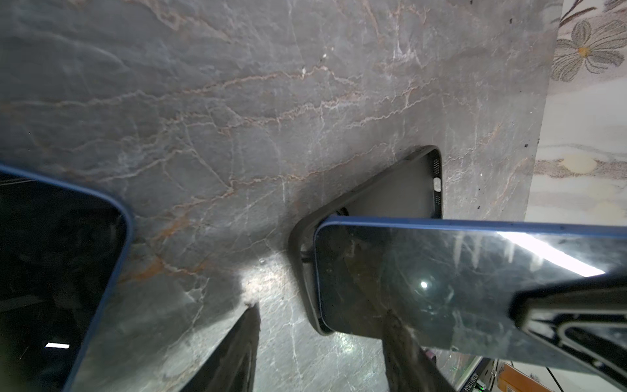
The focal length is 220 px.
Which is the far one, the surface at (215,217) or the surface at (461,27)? surface at (461,27)
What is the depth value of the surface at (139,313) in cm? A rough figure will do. 8
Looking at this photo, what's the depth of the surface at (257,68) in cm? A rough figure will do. 9
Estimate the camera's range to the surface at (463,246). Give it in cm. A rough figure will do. 10
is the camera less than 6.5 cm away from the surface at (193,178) no
